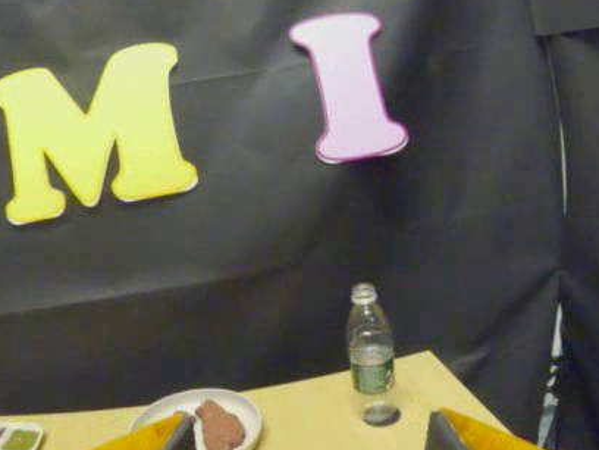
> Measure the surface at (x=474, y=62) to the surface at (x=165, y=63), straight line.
approx. 60 cm
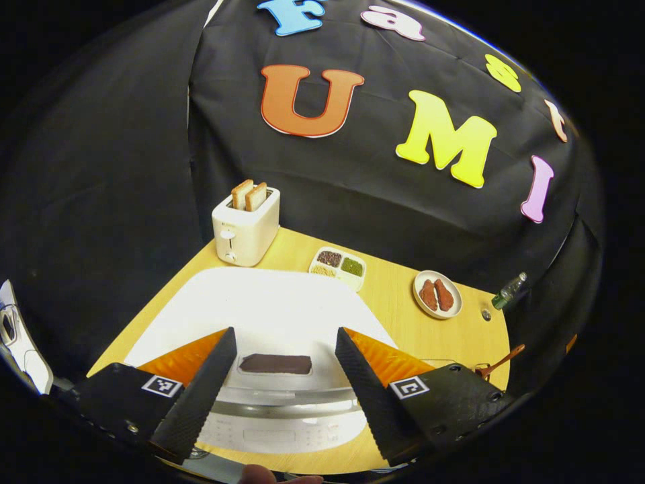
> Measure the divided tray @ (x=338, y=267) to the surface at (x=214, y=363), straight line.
approx. 47 cm
